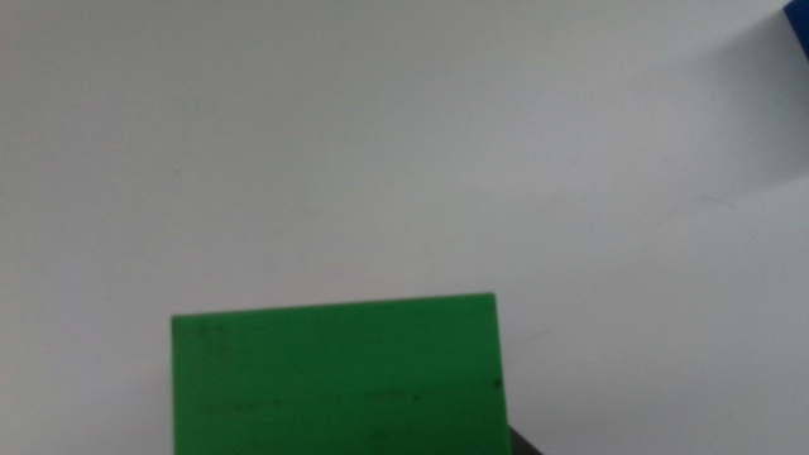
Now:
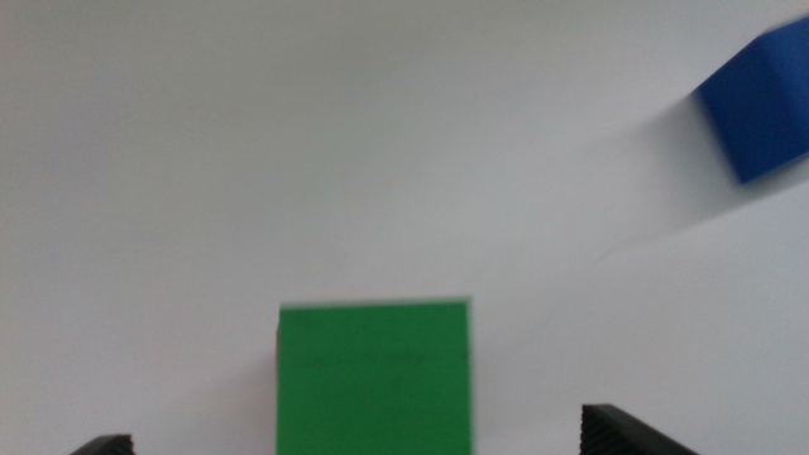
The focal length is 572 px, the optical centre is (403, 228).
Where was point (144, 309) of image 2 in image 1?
[66, 279]
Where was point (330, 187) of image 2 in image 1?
[304, 130]
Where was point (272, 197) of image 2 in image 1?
[229, 142]
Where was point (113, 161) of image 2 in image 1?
[34, 89]
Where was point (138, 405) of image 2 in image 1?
[58, 398]
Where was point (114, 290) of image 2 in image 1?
[30, 254]
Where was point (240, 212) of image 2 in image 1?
[188, 160]
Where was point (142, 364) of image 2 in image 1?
[62, 349]
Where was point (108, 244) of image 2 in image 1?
[26, 195]
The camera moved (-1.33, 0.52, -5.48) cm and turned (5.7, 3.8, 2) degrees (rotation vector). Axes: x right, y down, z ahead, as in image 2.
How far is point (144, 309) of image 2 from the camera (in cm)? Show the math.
In image 1: (66, 279)
Lens distortion: small
With the camera's turn undone = (66, 279) rotated by (-5.7, -3.8, -2) degrees = (10, 354)
Disparity in x = 10 - 144 = -134 px
Pixels from centre = 10 - 403 = -393 px
Depth = (focal length * move right - pixels from centre * move ahead) / disparity = (572 * (-1.33) - (-393) * (-5.48)) / (-134) = (-760.76 - 2153.64) / (-134) = -2914.4 / (-134) = 21.7 cm
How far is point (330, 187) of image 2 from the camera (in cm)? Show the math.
In image 1: (304, 130)
Lens distortion: small
With the camera's turn undone = (304, 130) rotated by (-5.7, -3.8, -2) degrees = (263, 191)
Disparity in x = 263 - 330 = -67 px
Pixels from centre = 263 - 403 = -140 px
Depth = (focal length * move right - pixels from centre * move ahead) / disparity = (572 * (-1.33) - (-140) * (-5.48)) / (-67) = (-760.76 - 767.2) / (-67) = -1527.96 / (-67) = 22.8 cm
